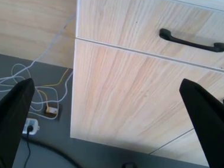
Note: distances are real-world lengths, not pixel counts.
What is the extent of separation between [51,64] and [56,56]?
9.2cm

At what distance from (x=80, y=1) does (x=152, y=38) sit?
0.152 m

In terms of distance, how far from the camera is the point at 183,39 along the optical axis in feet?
1.262

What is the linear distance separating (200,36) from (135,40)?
0.116 meters

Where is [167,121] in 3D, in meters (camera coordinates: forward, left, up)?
(0.689, -0.189, -0.129)

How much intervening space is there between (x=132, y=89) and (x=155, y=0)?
0.262 metres

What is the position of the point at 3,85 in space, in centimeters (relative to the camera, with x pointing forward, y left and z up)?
(105.0, 61.6, -1.1)

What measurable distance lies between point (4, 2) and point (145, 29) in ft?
2.589

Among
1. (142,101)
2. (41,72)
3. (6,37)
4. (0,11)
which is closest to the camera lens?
(142,101)

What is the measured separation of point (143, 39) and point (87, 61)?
0.463 ft

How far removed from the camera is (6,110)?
0.092m

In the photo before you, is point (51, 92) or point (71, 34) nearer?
point (71, 34)

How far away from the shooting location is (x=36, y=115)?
40.09 inches

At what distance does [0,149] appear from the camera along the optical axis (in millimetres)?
78

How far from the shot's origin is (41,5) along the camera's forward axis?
862mm

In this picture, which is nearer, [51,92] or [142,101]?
[142,101]

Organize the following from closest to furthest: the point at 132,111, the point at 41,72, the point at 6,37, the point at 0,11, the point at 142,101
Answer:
the point at 142,101 < the point at 132,111 < the point at 0,11 < the point at 6,37 < the point at 41,72

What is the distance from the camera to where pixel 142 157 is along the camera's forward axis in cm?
104.7

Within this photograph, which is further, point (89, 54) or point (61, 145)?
point (61, 145)

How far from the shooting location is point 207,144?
10.7cm

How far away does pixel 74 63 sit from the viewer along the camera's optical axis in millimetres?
473

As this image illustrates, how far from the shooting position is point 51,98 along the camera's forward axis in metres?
1.077

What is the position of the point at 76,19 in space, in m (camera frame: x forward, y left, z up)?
(0.367, 0.067, 0.121)
